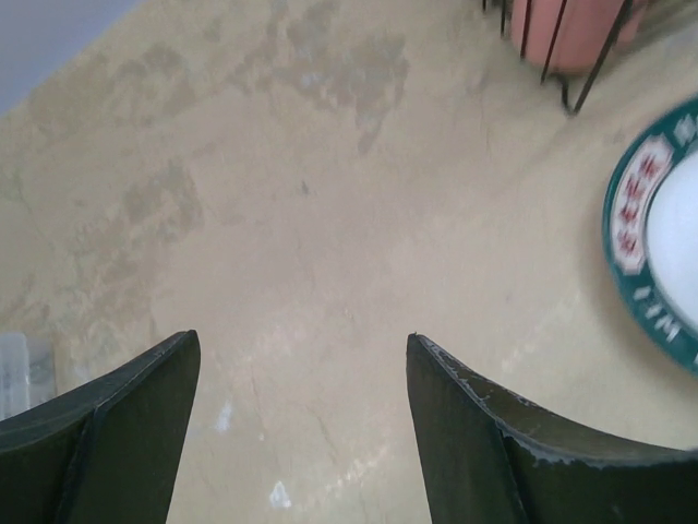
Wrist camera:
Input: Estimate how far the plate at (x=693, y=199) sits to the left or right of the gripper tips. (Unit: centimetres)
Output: Right: 23.7 centimetres.
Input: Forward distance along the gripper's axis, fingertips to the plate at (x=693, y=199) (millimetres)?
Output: 143 millimetres.
